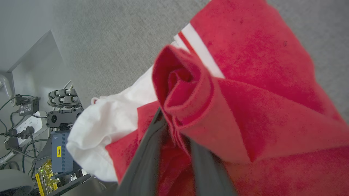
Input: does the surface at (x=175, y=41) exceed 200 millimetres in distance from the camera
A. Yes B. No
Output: B. No
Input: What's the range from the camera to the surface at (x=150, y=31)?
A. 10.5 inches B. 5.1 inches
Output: B. 5.1 inches
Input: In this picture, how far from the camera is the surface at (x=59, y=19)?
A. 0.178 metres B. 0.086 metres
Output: A. 0.178 metres
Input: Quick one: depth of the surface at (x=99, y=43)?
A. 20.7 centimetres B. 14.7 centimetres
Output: B. 14.7 centimetres
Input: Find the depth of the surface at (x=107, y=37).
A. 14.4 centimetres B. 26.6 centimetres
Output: A. 14.4 centimetres
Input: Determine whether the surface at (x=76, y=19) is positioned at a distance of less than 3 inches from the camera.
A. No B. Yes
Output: A. No
